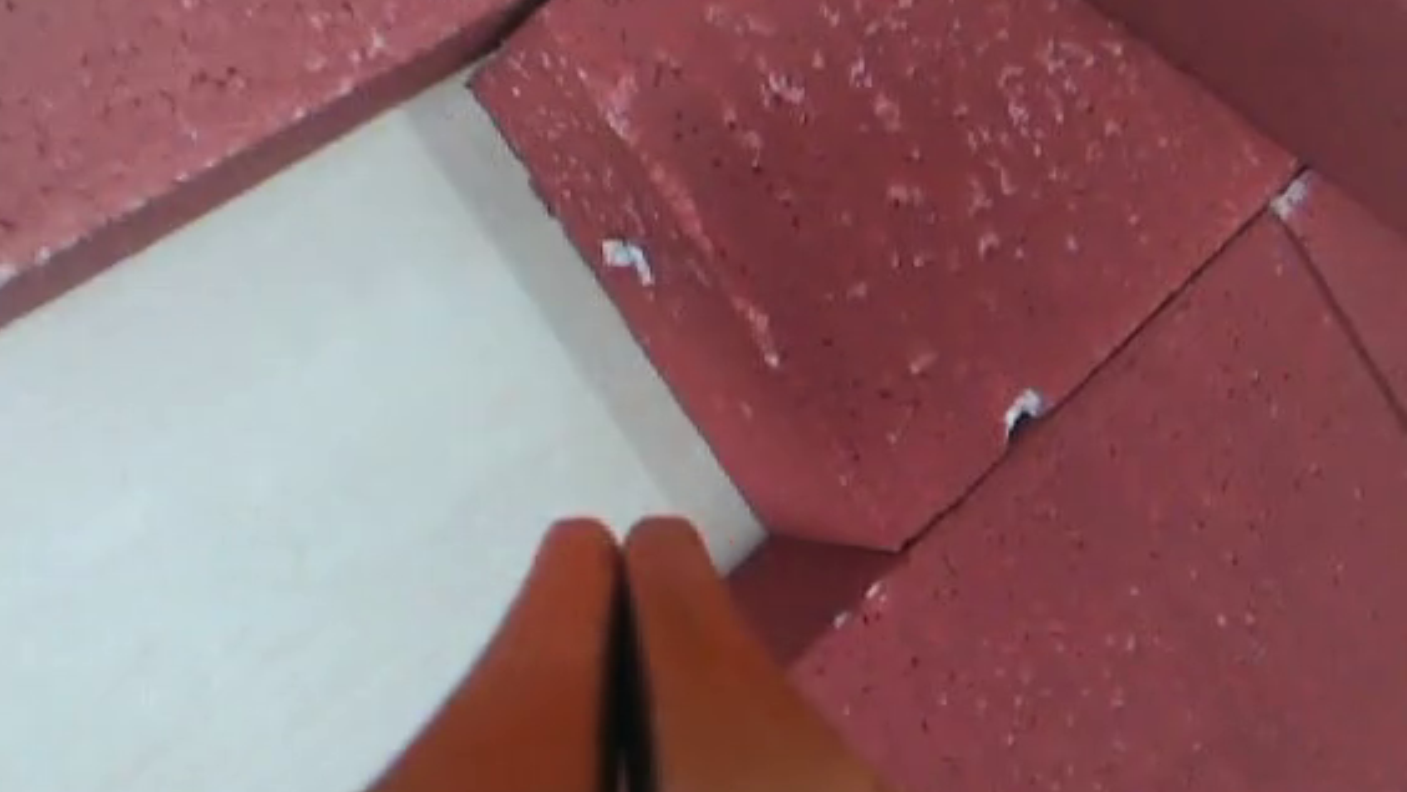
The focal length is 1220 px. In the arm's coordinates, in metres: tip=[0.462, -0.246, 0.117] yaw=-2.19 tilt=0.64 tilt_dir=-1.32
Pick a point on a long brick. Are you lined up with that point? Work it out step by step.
Long brick: pixel (1126, 668)
Where the gripper would land if lowered vertically: (326, 527)
Gap right in the image: about 0.140 m
Gap up in the image: about -0.026 m
Image right, in the arm's axes = (cos(yaw), sin(yaw)) = (cos(-2.19), sin(-2.19)) = (-0.580, -0.814)
Image up, in the arm's axes = (-sin(yaw), cos(yaw)) = (0.814, -0.580)
Move = gap right * image right + gap up * image up = 0.140 * (-0.580, -0.814) + (-0.026) * (0.814, -0.580) = (-0.102, -0.099) m
New position = tip + move = (0.462, -0.246) + (-0.102, -0.099) = (0.360, -0.345) m
Distance to move = sqrt((-0.102)^2 + (-0.099)^2) = 0.142 m
Lined up (within 0.02 m)? 0.142 >= 0.02, so no
